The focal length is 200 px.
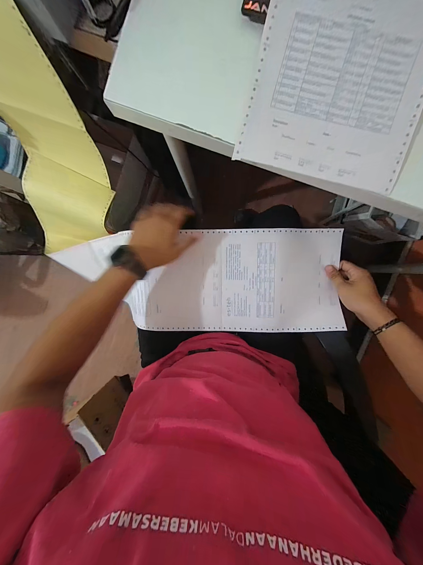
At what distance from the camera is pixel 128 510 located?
0.172 m

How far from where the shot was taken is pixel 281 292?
0.457m

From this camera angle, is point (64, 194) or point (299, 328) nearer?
point (299, 328)

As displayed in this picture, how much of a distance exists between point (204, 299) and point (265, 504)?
339 millimetres

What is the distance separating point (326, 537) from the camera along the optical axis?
0.171 metres

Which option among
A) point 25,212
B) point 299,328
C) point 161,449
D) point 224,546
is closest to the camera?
point 224,546

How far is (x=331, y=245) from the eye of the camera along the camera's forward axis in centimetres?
45.6

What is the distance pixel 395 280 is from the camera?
0.841 m

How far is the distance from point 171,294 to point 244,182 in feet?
2.963

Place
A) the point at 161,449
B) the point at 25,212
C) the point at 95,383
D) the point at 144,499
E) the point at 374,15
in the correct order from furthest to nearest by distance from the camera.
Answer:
the point at 95,383
the point at 25,212
the point at 374,15
the point at 161,449
the point at 144,499

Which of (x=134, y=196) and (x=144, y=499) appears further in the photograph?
(x=134, y=196)

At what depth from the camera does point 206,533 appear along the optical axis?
16.5 cm

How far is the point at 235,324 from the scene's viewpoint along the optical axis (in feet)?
1.559

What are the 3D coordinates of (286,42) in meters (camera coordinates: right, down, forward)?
(0.106, -0.337, 0.275)

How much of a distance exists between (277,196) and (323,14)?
0.719 metres

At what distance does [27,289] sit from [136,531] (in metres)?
1.310

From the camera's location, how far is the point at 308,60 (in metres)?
0.278

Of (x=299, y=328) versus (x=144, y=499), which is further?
(x=299, y=328)

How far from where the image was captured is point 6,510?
0.177 meters

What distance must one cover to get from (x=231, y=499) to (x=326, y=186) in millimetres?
411

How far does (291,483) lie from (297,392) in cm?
34.1

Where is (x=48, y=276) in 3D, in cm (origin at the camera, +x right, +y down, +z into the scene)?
(-91.7, -3.2, 109.6)

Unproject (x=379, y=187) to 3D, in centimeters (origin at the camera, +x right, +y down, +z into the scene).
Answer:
(25.2, -14.2, 29.2)
